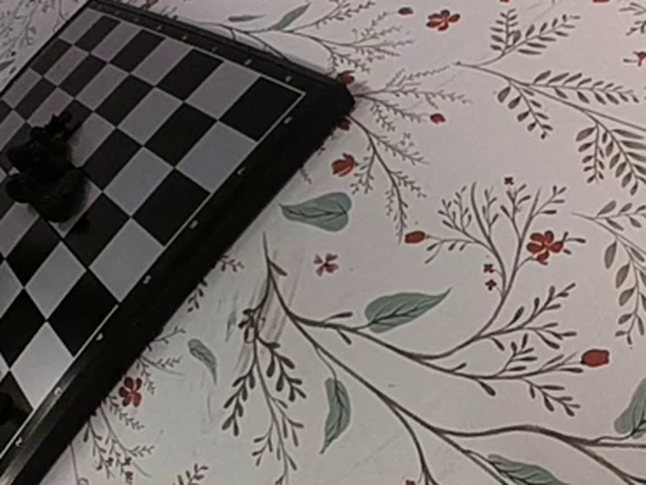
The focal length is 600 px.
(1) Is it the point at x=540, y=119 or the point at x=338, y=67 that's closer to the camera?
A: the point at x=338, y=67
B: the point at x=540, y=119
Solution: B
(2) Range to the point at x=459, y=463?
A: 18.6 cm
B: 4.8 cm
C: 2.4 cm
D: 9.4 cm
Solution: A
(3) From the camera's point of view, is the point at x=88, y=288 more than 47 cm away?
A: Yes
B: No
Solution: B
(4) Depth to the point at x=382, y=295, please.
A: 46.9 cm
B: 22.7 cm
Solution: B
